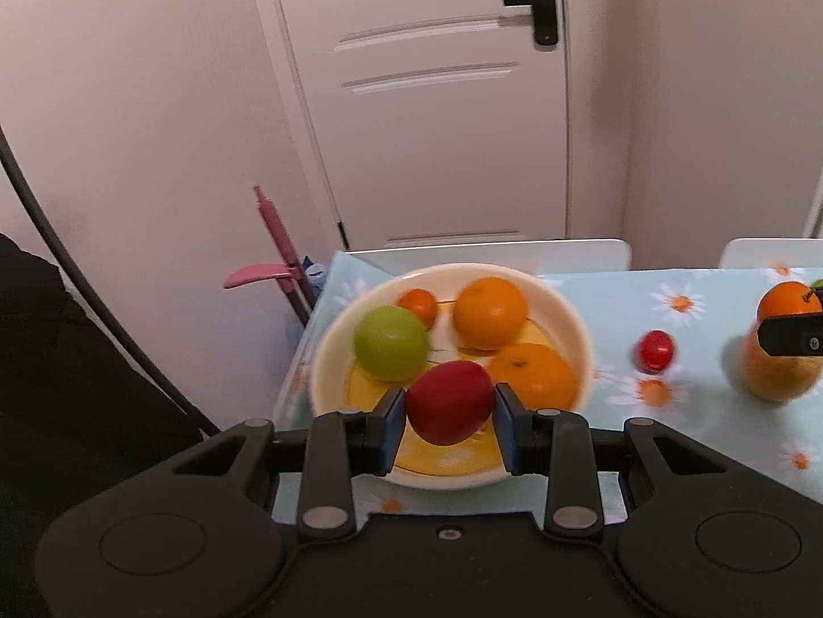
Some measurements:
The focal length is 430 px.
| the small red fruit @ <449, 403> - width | 3.3 cm |
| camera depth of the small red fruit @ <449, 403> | 14.3 cm |
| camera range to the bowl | 32.7 cm |
